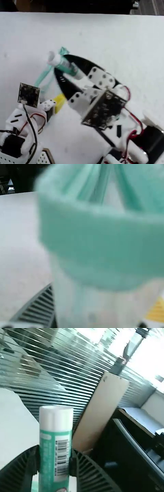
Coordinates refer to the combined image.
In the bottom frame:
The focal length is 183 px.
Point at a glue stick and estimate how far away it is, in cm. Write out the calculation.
Location: (56, 422)
Opposite edges: (40, 462), (69, 463)
Span in the image = √((69 − 40)² + (463 − 462)²) = 29 px
Real span ≈ 2.0 cm
Distance from the camera = focal length × real span / span in the image = 183 × 2.0 / 29 = 12.6 cm
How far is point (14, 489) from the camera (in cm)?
8.8
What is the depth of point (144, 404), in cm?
198.8
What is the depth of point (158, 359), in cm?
150.1
